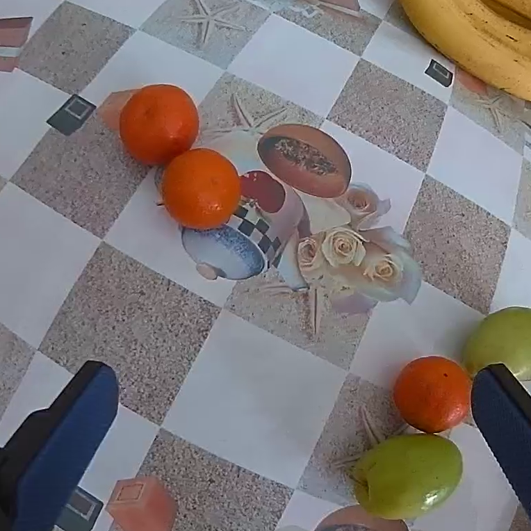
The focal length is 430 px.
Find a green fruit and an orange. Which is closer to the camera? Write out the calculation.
Green fruit: at (405, 475), depth ≈ 14.7 cm
Orange: at (200, 187), depth ≈ 17.6 cm
Comparison: 14.7 < 17.6
Closer to the camera: green fruit
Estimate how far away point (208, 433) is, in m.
0.17
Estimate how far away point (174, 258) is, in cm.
19.2
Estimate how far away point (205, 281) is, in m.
0.19
